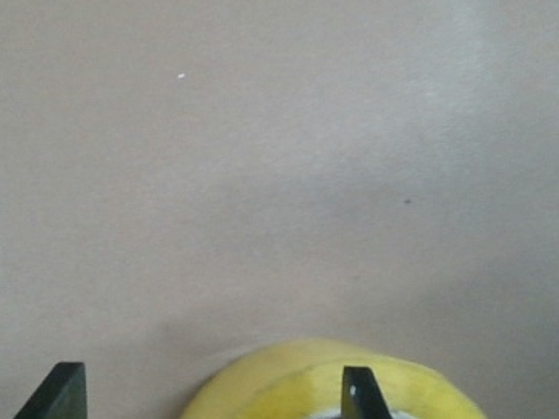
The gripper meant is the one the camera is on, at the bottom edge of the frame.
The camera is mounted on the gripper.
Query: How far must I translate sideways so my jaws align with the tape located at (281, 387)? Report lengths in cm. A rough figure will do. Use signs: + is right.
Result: 2
